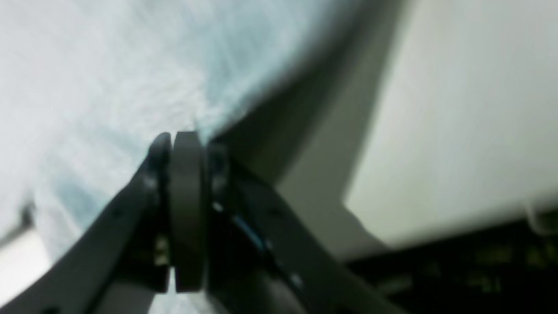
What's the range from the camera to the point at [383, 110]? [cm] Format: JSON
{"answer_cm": 13.9}

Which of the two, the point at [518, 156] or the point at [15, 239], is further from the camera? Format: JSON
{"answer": "point at [15, 239]"}

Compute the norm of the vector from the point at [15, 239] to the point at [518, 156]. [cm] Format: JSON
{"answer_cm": 26.2}

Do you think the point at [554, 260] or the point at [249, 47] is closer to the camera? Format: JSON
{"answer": "point at [554, 260]"}

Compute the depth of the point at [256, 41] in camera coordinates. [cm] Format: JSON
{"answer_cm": 14.7}

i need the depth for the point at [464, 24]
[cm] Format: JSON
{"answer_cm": 13.1}

